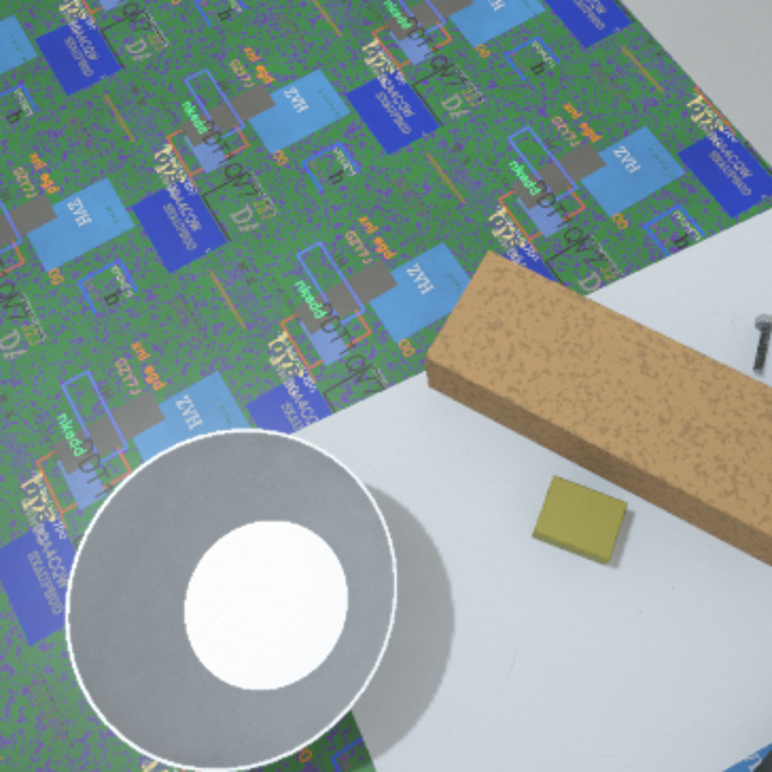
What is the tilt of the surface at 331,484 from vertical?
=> Roughly 20°
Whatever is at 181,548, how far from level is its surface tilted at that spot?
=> Roughly 58°
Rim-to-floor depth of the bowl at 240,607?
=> Roughly 3.0 in
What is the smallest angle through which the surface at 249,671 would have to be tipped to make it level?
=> Roughly 0°
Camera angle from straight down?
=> Roughly 19°
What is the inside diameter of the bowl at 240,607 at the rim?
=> Roughly 6.0 in
